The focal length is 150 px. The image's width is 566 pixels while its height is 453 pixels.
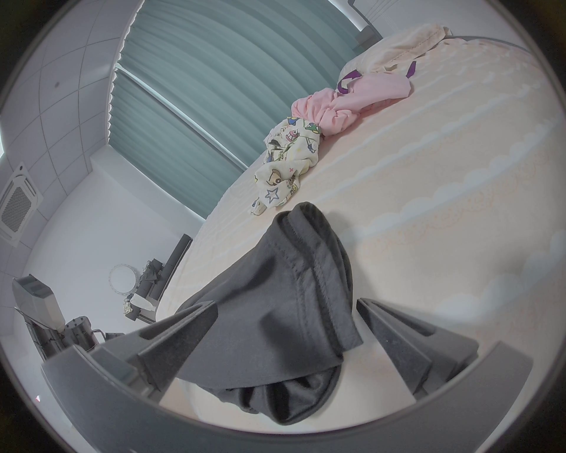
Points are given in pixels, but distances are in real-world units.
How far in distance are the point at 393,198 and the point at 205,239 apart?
2.661 feet

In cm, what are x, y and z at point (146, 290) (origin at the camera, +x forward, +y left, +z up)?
(167.9, 198.3, -93.3)

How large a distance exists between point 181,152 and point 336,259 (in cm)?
237.0

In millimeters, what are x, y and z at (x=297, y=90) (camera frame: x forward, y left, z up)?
(1073, -139, 1209)

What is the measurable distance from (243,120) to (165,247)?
2299 mm

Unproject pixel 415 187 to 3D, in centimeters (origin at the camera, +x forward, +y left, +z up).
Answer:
(10.2, -11.3, 3.4)

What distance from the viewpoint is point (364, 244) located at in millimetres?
115

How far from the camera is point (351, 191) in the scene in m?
0.160

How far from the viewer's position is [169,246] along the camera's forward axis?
2235 millimetres

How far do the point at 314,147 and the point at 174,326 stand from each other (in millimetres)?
303

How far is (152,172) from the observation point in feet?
6.705

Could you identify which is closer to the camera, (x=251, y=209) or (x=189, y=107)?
(x=251, y=209)

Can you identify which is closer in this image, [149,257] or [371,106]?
[371,106]

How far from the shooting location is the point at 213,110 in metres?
1.283

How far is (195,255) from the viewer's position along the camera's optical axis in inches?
29.16

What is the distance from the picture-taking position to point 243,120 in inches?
53.44

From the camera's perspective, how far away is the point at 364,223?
0.412 feet

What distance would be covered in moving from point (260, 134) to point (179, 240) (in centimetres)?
218.3

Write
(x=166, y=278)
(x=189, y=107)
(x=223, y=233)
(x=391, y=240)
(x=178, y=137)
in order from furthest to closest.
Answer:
(x=166, y=278), (x=178, y=137), (x=189, y=107), (x=223, y=233), (x=391, y=240)

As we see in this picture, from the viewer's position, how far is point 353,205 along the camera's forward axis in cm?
14.8

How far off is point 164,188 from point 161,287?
1683 millimetres

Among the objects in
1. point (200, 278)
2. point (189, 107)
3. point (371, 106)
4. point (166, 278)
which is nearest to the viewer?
point (371, 106)
